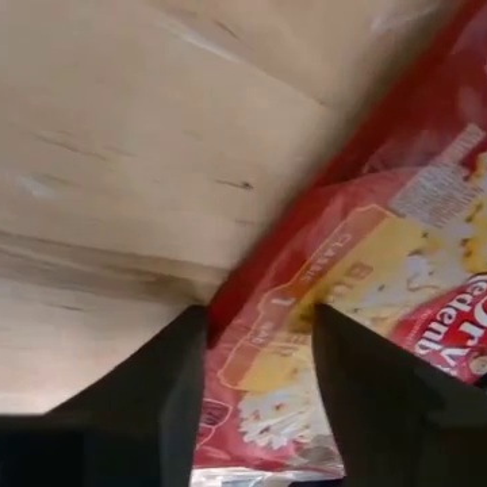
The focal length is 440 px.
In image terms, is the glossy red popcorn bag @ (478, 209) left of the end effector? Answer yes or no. no
